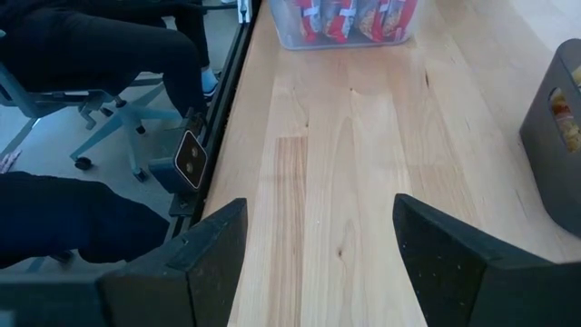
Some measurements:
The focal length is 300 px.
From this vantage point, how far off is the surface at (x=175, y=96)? About 109.0 cm.
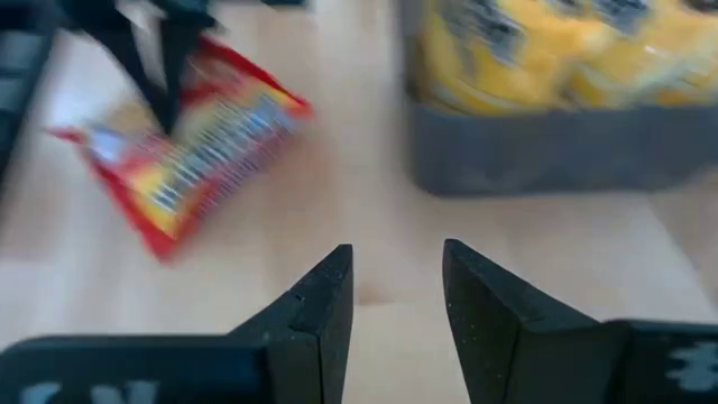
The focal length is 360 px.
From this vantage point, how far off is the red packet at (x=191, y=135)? About 23.0 cm.
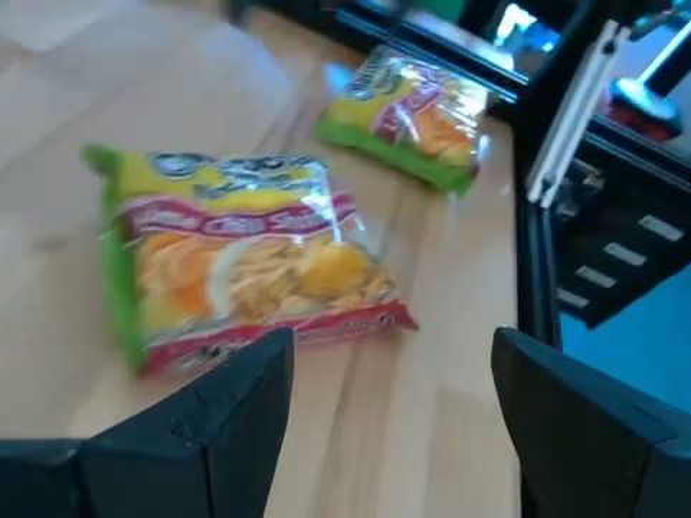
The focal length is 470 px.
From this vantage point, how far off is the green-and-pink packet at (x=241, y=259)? About 19.8 cm.
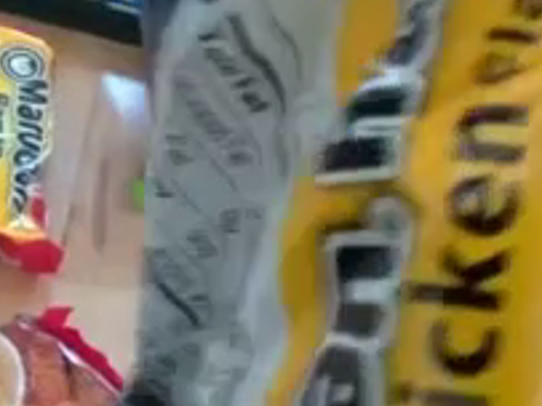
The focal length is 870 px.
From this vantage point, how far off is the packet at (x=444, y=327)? About 6.2 cm.
